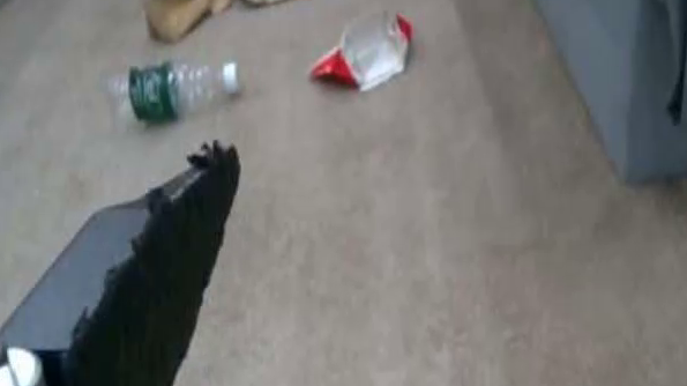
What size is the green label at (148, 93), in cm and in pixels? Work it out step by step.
Actual span ≈ 5.7 cm
Opposite edges: (130, 96), (172, 91)
Apparent span = √((172 − 130)² + (96 − 91)²) = 42 px
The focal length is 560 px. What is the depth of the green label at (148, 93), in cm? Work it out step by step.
Distance from the camera = focal length × actual span ÷ apparent span = 560 × 5.7 ÷ 42 = 76.0 cm
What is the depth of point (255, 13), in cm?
102.3
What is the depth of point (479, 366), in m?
0.493
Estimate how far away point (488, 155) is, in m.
0.676
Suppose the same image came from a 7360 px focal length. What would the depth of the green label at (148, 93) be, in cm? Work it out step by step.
Distance from the camera = focal length × actual span ÷ apparent span = 7360 × 5.7 ÷ 42 = 998.9 cm
